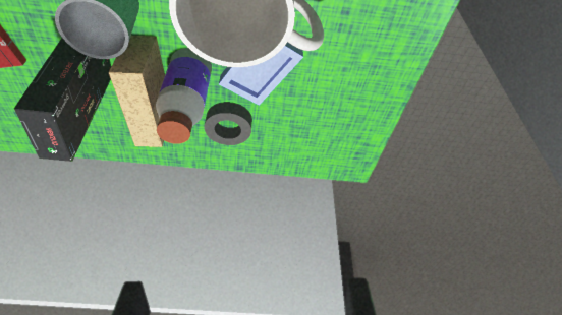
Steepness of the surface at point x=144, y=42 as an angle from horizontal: 90 deg
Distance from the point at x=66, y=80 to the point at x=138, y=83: 59mm
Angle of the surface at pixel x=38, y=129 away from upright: 90 deg
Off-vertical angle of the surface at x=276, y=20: 0 deg
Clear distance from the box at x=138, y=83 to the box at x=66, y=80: 22mm
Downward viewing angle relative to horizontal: 39 deg
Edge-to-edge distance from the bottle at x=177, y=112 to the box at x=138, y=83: 8mm
